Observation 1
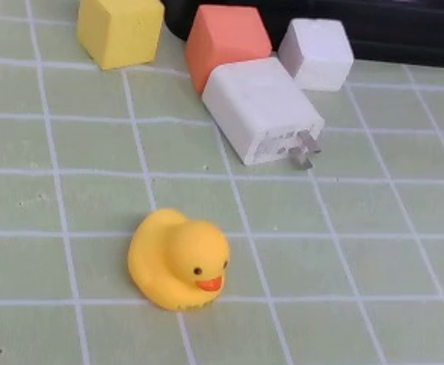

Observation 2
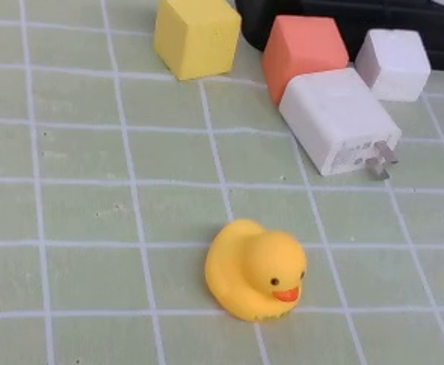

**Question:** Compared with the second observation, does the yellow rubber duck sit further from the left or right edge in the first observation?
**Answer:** Right

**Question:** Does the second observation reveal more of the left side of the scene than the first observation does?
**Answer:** Yes

